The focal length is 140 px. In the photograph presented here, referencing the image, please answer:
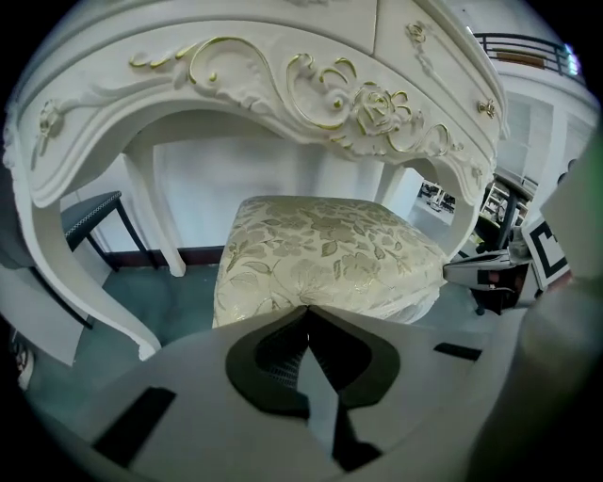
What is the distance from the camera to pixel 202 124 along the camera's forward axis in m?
0.30

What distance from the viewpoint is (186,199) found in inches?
16.06

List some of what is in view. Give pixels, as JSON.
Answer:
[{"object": "dressing table", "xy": [282, 67]}, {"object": "stool", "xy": [324, 249]}]

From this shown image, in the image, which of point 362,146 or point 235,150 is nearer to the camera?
point 362,146

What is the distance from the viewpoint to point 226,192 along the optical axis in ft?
1.50

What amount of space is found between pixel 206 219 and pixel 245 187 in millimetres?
197

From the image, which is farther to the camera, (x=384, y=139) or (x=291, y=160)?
(x=291, y=160)

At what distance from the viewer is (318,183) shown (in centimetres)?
56.0

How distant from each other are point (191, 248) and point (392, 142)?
2.325ft

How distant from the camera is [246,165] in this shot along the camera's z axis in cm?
42.8

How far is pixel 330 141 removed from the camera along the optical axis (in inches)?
3.91

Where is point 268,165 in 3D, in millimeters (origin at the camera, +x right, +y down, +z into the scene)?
(-122, -258, 455)

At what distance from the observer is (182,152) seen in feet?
1.05

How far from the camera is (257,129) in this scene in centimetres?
36.8

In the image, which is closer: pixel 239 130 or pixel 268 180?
pixel 239 130

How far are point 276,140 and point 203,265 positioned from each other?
60.8 cm

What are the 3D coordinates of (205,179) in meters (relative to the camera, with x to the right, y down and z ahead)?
(-0.329, -0.201, 0.402)

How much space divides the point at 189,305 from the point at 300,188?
0.63 meters
